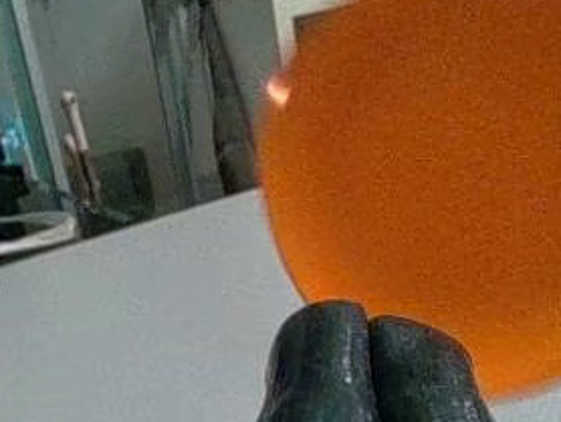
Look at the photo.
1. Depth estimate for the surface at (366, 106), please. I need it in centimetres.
26.8 cm
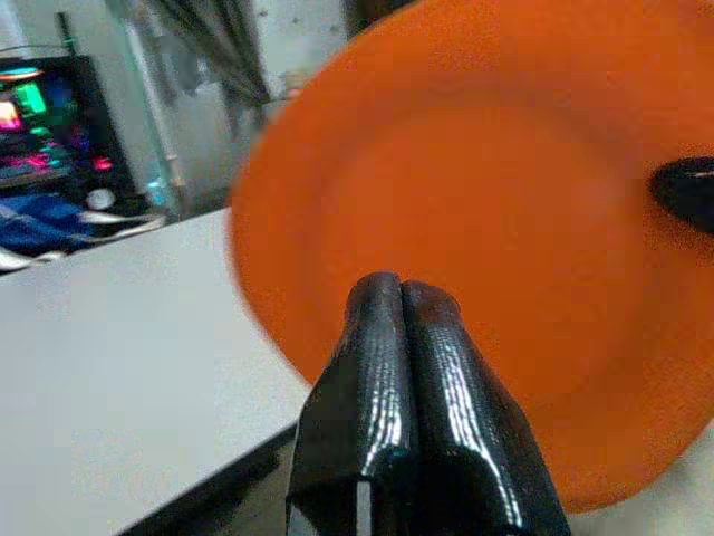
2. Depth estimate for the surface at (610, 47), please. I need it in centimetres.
15.2 cm
